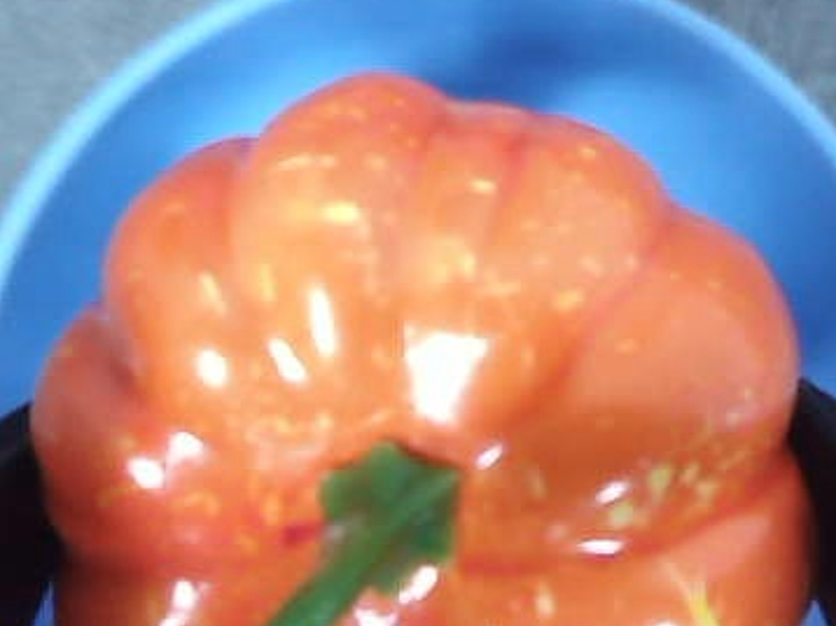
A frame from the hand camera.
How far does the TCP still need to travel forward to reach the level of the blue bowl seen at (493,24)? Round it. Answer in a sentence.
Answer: Only counting the approach direction, the blue bowl seen at (493,24) is forward of the fingertip plane by 0.06 meters.
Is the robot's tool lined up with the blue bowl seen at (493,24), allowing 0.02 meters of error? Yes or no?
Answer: no
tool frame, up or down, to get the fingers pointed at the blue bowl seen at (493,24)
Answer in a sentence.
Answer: In the end effector's frame, pointing straight at the blue bowl seen at (493,24) requires the gripper to move up.
